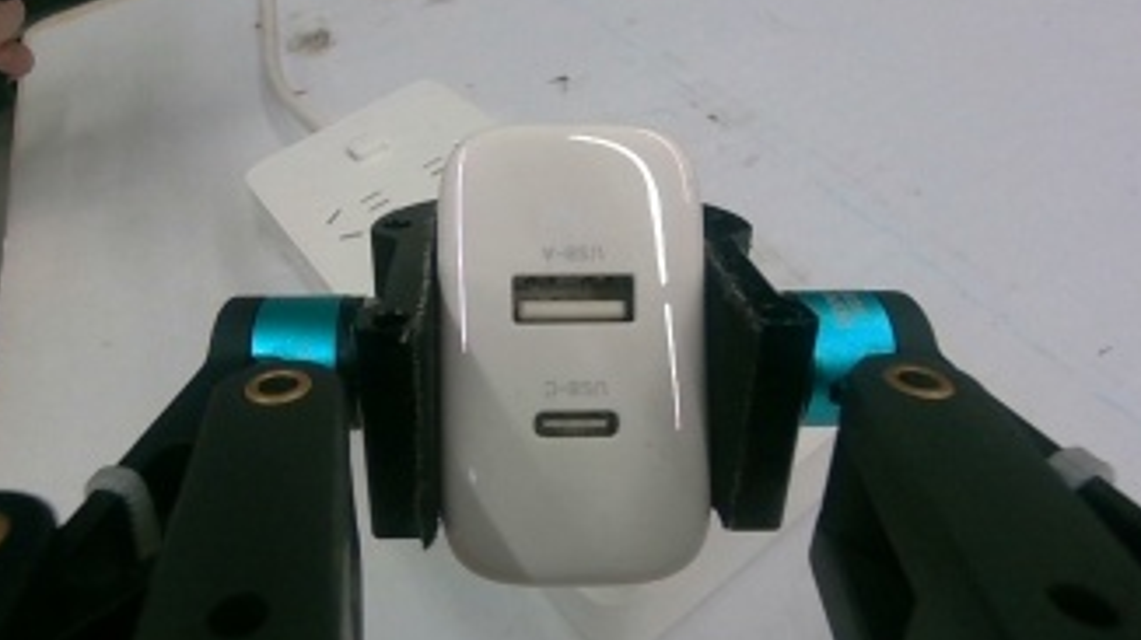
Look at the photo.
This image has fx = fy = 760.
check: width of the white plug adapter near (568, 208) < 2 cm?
No

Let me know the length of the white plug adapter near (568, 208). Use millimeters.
59

